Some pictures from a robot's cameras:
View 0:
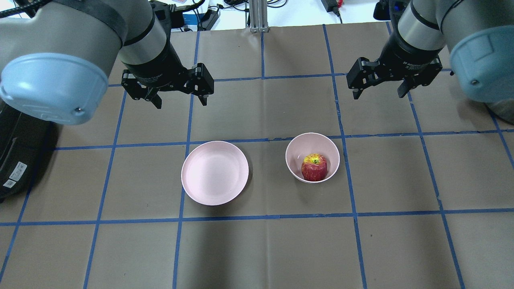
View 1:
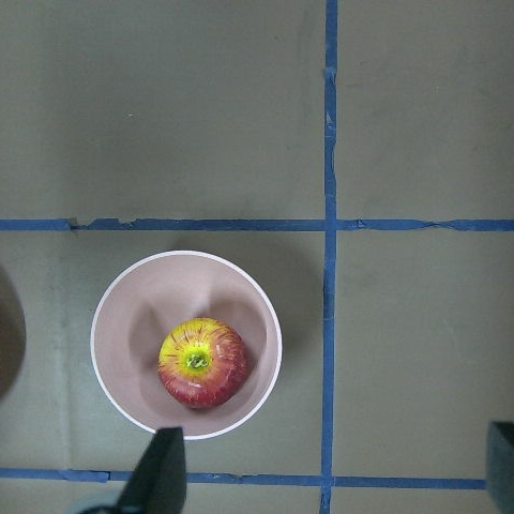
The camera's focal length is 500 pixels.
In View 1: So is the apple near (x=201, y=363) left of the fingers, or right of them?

Left

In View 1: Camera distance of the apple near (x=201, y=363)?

~15.2 inches

